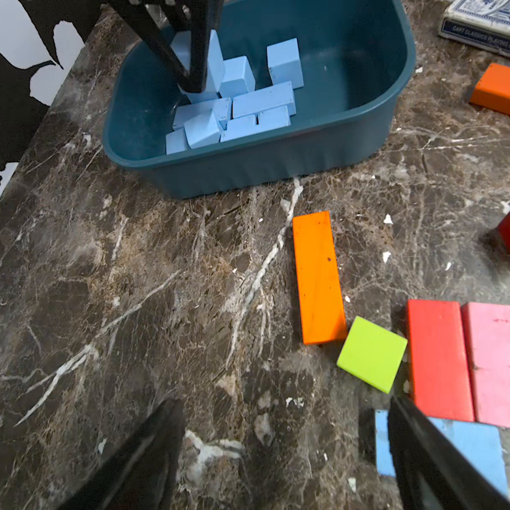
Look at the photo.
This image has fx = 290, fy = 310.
Would shifting the light blue block located at column 283, row 52 a little to the right in the picture bring it closer to the red block located at column 439, row 370 there?
=> Yes.
Which of the light blue block located at column 283, row 52 or the small lime-green cube located at column 374, row 347 survives longer if the picture is cropped downward from its top?
=> The small lime-green cube.
If I'm looking into the lens and want the small lime-green cube located at column 374, row 347 moved next to the light blue block located at column 283, row 52, do I move it to my left or right?
=> Right.
Someone says the red block located at column 439, row 370 is farther from the camera than the light blue block located at column 283, row 52. Are they right?
=> No.
Suppose a depth sensor's output is colored so far things are bright and near things are dark. Which of the light blue block located at column 283, row 52 or the red block located at column 439, row 370 shows up darker?
=> The red block.
Which of right or left would make the claim 'the small lime-green cube located at column 374, row 347 isn't on the gripper's ___' the truth, judging by the camera view?
=> Left.
